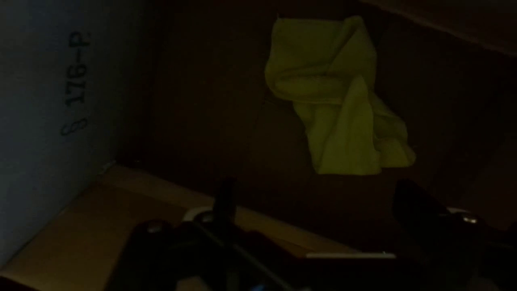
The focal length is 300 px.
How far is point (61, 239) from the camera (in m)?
0.31
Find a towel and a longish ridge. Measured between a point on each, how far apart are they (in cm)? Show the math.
Towel: pixel (345, 111), depth ≈ 36.8 cm
Longish ridge: pixel (311, 85), depth ≈ 37.8 cm
Gap across the image ≈ 5.3 cm
Depth gap = 37.8 − 36.8 = 1.0 cm
Total distance = √(gap across the image² + depth gap²) = √(5.3² + 1.0²) = 5.4 cm
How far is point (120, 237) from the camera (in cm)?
33.2
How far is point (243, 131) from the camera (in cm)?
45.3
